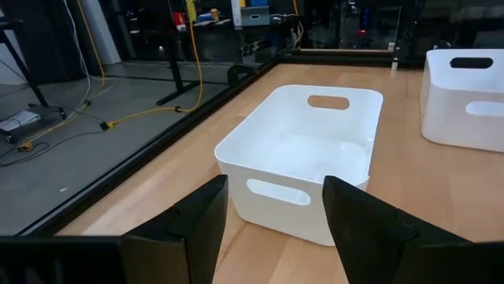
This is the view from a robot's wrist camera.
The white bin near (303, 158) — how far ahead of the fingertips along the approach axis?
A: 23 centimetres
B: 40 centimetres
-> A
The white bin near (303, 158) is on the left or the right of the end effector?
A: left
B: right
-> B
